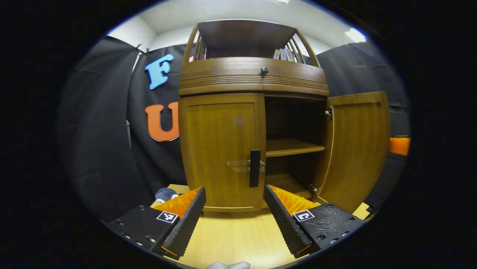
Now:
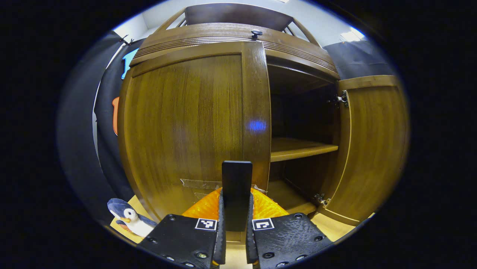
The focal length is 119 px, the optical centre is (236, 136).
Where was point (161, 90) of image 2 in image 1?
[210, 117]
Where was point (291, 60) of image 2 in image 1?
[288, 91]
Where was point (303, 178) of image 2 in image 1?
[303, 170]
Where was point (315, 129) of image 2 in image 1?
[311, 133]
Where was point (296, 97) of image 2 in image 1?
[299, 107]
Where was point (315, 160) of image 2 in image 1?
[310, 156]
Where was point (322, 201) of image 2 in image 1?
[315, 190]
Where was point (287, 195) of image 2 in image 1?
[291, 183]
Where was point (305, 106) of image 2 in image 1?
[304, 115]
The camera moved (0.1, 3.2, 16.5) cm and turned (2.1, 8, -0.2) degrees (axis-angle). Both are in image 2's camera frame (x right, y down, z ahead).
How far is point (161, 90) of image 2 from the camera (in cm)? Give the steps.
Same point in image 1: (210, 117)
Lens distortion: too large to triangulate
Depth by eye ≈ 14.4 cm
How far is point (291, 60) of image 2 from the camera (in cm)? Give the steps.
Same point in image 1: (288, 91)
Lens distortion: too large to triangulate
Depth by eye ≈ 18.1 cm
